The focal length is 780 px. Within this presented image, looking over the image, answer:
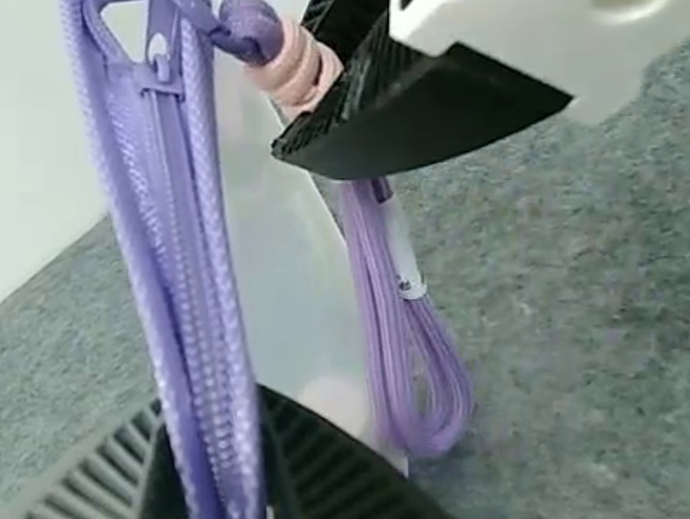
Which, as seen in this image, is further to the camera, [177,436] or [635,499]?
[635,499]

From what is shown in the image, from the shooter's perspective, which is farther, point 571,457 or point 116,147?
point 571,457

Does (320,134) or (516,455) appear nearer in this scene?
(320,134)

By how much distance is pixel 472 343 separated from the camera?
1.164 ft

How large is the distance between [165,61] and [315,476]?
71 millimetres

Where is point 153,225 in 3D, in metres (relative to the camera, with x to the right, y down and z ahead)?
(-0.030, -0.005, 0.121)

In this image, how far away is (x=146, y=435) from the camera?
0.115m

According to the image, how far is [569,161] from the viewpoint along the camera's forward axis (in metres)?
0.425

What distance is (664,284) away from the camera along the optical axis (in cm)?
34.7

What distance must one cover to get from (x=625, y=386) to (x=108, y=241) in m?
0.345

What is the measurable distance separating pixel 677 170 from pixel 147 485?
354 mm

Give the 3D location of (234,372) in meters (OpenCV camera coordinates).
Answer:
(-0.017, 0.017, 0.117)

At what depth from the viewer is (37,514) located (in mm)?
95

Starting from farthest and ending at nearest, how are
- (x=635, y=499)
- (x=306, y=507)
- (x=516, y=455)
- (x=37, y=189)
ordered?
1. (x=37, y=189)
2. (x=516, y=455)
3. (x=635, y=499)
4. (x=306, y=507)

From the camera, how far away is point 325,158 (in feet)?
0.535

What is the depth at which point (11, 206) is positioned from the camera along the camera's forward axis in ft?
1.646

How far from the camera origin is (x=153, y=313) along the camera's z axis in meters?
0.116

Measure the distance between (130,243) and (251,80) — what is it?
0.180 feet

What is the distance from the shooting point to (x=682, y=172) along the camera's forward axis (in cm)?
39.3

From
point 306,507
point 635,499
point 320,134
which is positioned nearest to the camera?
point 306,507

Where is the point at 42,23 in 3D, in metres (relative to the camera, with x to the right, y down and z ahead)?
(-0.193, -0.151, 0.488)

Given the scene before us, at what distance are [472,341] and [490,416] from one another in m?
0.041

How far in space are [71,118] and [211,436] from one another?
17.73 inches
